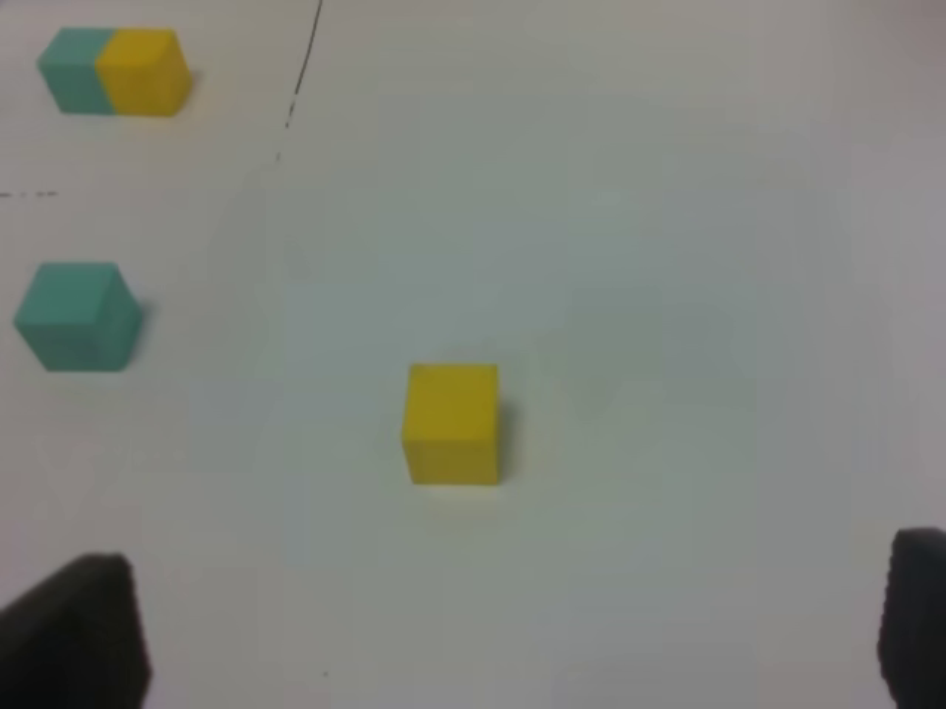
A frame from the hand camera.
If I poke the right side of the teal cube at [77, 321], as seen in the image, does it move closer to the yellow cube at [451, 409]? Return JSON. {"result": "no"}
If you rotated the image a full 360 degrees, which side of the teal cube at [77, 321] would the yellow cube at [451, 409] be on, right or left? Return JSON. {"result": "right"}
